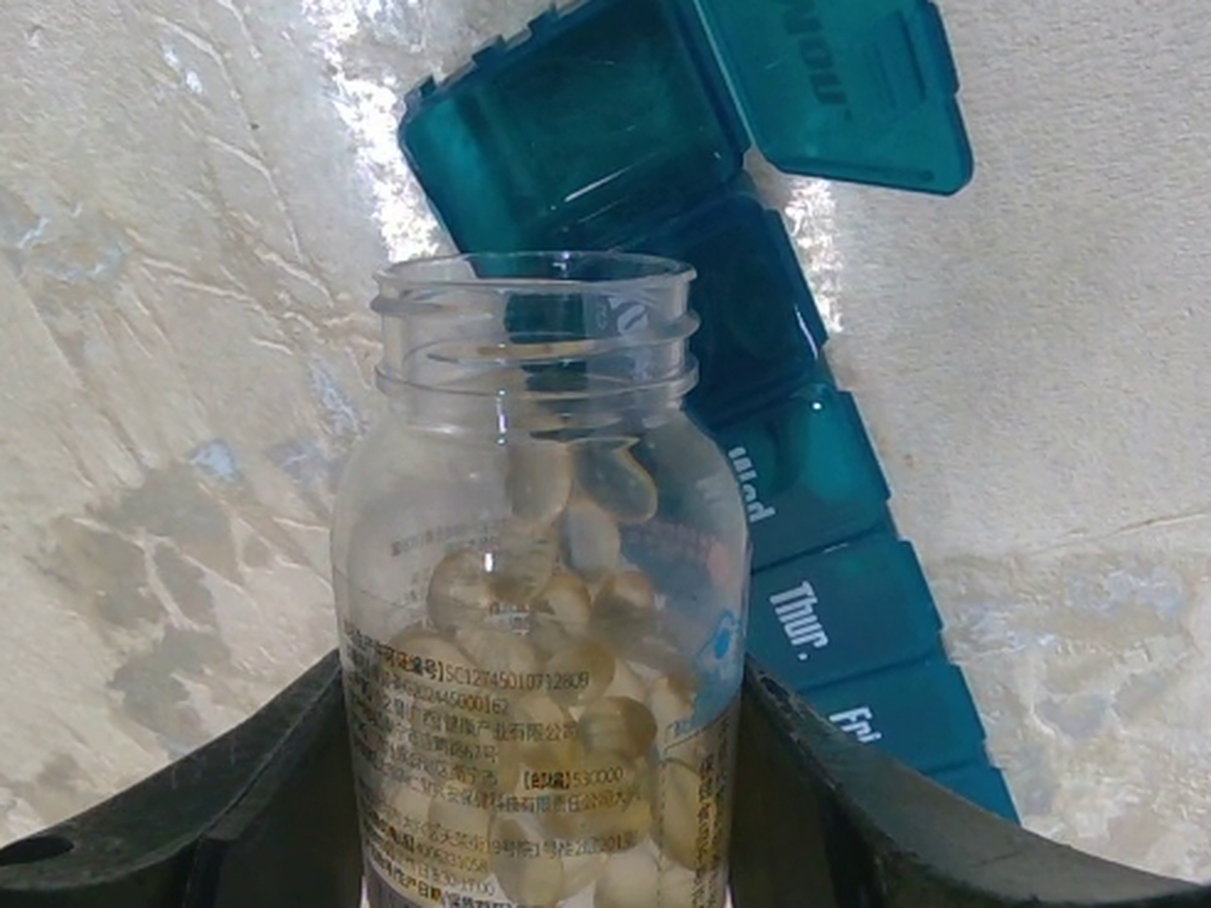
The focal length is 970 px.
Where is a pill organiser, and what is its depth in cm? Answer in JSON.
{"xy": [601, 129], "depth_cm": 12.2}
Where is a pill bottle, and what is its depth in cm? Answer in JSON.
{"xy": [542, 522], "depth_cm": 10.0}
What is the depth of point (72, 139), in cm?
14.5
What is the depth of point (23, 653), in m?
0.211
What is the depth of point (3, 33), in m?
0.137
